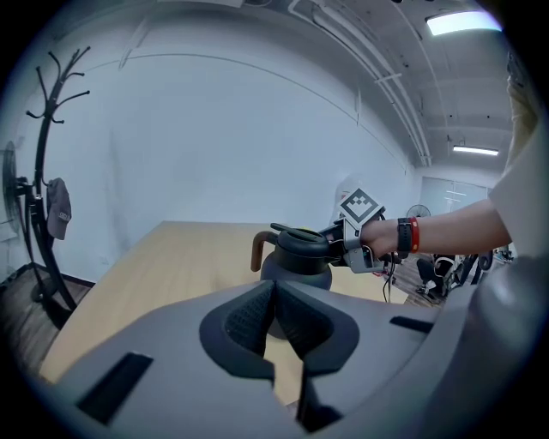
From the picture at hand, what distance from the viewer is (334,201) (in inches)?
57.76

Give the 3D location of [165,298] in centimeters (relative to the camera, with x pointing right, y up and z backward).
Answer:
(-29.3, -21.5, -25.3)

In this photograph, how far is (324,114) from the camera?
1.18 meters

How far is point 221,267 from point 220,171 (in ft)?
2.46

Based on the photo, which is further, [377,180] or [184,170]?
[377,180]

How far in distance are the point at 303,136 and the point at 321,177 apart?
0.46 meters

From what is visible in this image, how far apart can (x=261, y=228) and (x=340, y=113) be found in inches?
66.90

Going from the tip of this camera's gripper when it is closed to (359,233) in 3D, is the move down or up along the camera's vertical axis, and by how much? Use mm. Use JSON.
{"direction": "up", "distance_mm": 27}

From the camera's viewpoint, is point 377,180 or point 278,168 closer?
point 278,168

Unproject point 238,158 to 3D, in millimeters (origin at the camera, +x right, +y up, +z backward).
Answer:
(-296, 477, -951)

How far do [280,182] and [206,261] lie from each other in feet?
2.94

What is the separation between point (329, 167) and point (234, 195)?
1.06 metres

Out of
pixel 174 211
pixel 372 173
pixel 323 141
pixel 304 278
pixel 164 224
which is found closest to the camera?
pixel 304 278

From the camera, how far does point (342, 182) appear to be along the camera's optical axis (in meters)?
1.43

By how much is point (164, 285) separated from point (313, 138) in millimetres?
1534

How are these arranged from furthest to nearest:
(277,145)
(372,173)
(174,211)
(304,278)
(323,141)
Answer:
(372,173) → (323,141) → (277,145) → (174,211) → (304,278)

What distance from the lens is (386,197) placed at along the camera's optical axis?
2.09 metres

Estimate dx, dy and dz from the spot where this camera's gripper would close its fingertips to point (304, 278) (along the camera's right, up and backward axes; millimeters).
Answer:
(34, -33, -66)

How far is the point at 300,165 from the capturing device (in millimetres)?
1185

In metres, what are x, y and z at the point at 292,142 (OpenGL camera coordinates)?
(0.161, 0.708, -1.107)

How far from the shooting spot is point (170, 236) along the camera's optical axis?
0.61 meters

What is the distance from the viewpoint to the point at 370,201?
21.4 cm

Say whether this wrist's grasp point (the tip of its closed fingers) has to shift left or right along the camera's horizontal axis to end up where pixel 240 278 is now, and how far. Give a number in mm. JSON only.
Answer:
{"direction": "left", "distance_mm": 128}

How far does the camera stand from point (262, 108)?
36.54 inches

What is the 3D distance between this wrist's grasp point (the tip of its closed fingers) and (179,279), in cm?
41.8

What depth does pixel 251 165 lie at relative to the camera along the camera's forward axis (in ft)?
3.31

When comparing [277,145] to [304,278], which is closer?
[304,278]
